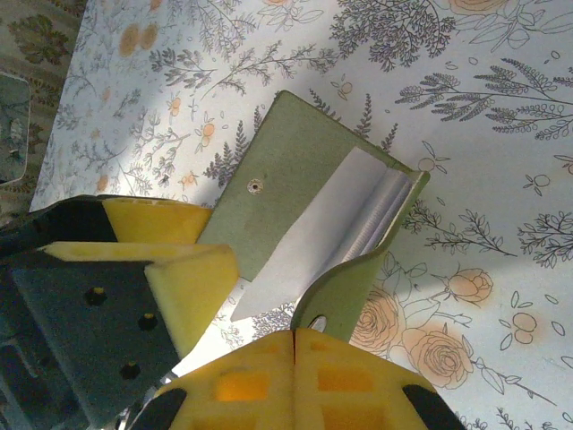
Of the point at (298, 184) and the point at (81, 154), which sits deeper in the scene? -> the point at (81, 154)
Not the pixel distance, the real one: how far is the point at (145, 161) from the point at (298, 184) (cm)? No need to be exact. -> 21 cm
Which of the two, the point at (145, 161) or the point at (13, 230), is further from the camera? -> the point at (145, 161)
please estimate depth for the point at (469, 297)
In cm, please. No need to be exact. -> 17 cm
